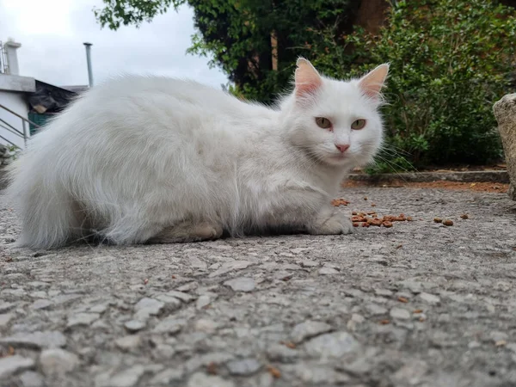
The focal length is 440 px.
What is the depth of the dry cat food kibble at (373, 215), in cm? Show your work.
Opposite edges: (333, 201), (410, 221)
True size ≈ 10.4 cm
Apparent size = √((410 - 333)² + (221 - 201)²) = 80 px
Depth = focal length · true size / apparent size = 440 · 10.4 / 80 = 57.2 cm
